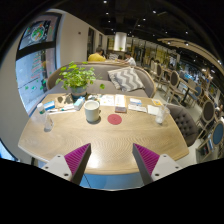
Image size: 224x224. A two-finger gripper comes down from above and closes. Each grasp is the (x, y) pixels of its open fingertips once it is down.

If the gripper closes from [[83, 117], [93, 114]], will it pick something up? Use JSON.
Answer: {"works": false, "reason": "finger_hits_object"}

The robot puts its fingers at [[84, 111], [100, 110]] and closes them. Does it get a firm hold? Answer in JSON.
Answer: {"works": true}

